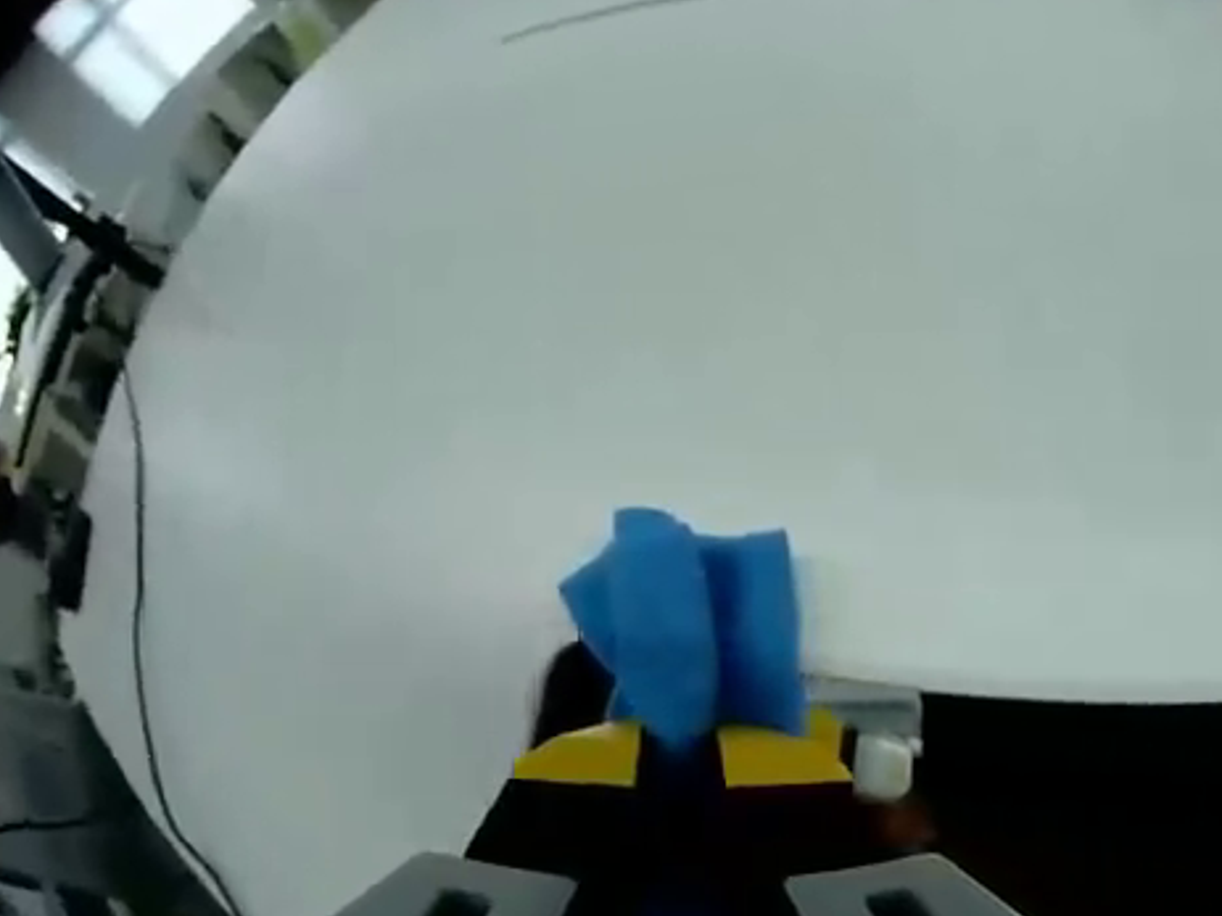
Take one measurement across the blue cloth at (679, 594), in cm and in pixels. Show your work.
Real span ≈ 4.6 cm
Opposite edges: (669, 516), (698, 736)
Span in pixels = √((698 - 669)² + (736 - 516)²) = 222 px
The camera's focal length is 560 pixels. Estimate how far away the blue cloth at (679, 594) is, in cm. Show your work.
Depth = focal length · real span / span in pixels = 560 · 4.6 / 222 = 11.6 cm
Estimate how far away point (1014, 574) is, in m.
0.12
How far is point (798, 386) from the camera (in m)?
0.16
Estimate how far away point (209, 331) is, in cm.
31.1
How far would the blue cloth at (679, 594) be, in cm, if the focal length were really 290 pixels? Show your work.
Depth = focal length · real span / span in pixels = 290 · 4.6 / 222 = 6.0 cm
